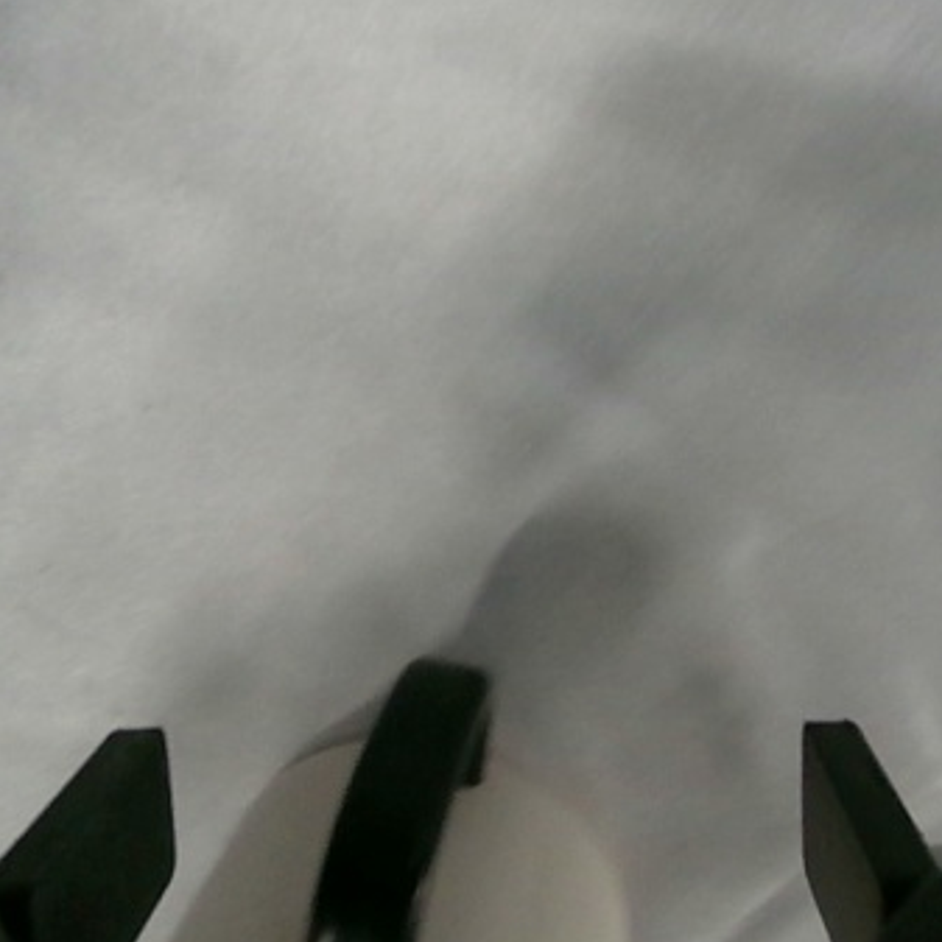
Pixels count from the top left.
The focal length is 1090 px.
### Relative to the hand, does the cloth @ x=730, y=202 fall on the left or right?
right

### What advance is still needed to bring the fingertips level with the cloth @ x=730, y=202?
about 3.4 cm

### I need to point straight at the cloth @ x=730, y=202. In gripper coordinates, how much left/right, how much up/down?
4.1 cm to the right / 8.1 cm up

